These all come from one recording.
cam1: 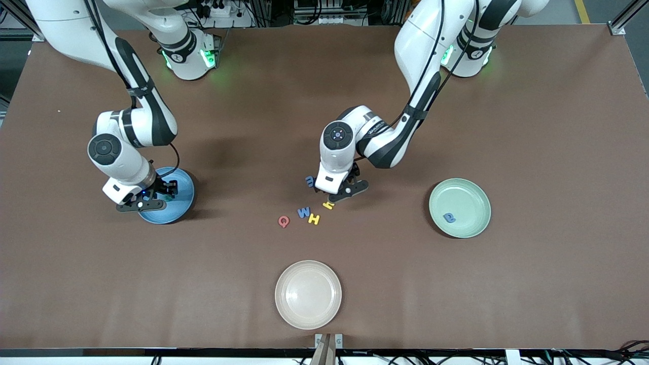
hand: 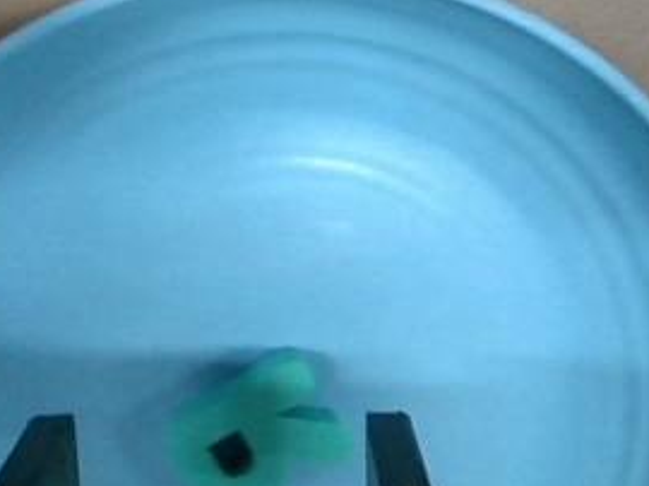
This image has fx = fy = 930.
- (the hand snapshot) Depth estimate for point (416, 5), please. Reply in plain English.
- Its depth is about 16.6 cm.
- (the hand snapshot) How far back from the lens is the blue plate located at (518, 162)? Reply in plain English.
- 18.9 cm or so.
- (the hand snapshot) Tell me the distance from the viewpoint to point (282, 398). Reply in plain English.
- 18.9 cm or so.
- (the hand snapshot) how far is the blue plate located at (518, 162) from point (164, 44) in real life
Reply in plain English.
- About 7.4 cm apart.
